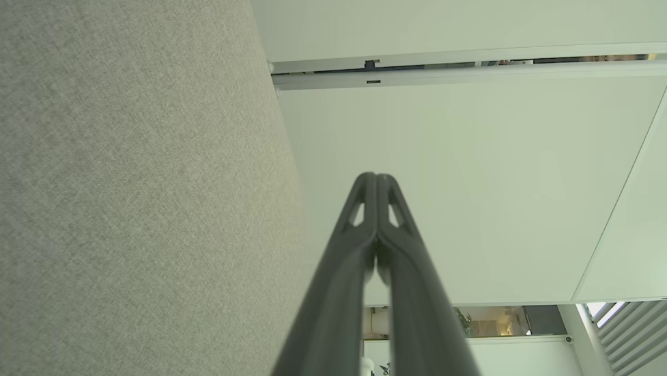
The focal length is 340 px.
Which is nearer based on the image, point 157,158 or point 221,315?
point 157,158

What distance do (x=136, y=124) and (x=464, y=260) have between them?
3.798ft

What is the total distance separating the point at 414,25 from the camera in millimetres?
705

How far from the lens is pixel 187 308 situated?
0.251 metres

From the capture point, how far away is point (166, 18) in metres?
0.219

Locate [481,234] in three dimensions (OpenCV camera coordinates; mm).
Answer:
(489, 155, 1069)

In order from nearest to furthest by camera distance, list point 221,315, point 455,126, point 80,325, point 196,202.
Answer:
point 80,325 < point 196,202 < point 221,315 < point 455,126

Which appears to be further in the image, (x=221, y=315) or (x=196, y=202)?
(x=221, y=315)

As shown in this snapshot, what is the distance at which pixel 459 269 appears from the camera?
119.6cm

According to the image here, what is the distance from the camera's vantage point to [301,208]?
536 millimetres

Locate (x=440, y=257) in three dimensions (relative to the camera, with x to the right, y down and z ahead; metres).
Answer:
(0.378, 0.244, 1.159)

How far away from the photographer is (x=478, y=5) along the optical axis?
25.92 inches

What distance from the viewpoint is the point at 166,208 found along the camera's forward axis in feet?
0.746

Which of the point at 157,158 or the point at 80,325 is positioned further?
the point at 157,158

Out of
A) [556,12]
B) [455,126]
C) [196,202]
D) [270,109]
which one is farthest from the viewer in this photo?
[455,126]

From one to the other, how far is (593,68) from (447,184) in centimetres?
45.9

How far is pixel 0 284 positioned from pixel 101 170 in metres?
0.064

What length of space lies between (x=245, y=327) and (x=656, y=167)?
1.065m

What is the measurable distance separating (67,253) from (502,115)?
2.863 feet

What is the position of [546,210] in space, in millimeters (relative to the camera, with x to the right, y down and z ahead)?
(650, 69, 961)

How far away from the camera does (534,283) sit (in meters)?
1.183

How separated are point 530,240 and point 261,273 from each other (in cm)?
99.6

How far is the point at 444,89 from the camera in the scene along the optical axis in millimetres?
787
